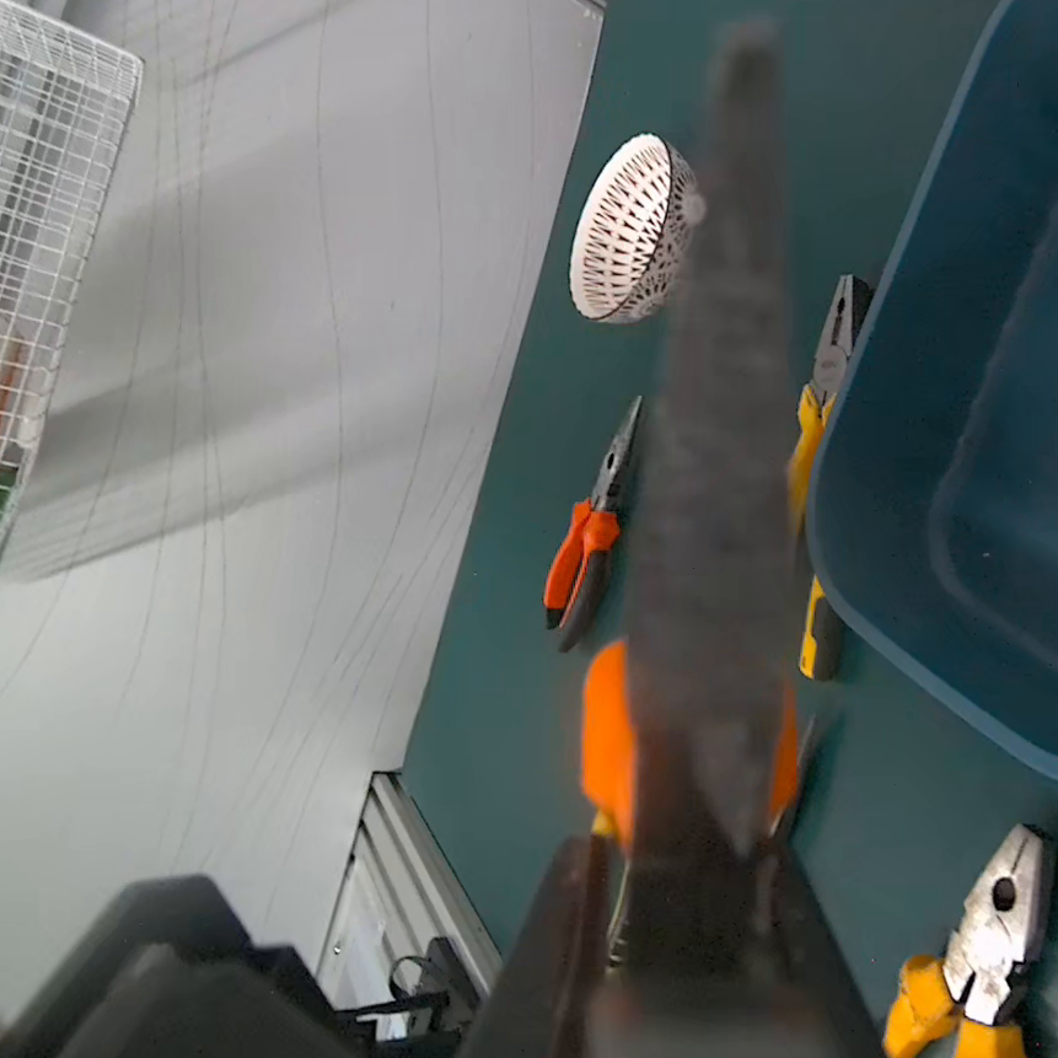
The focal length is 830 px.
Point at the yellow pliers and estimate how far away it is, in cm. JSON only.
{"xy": [961, 989], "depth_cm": 27.2}
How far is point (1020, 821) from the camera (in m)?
0.29
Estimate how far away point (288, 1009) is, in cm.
10.4
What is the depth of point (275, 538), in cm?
69.3
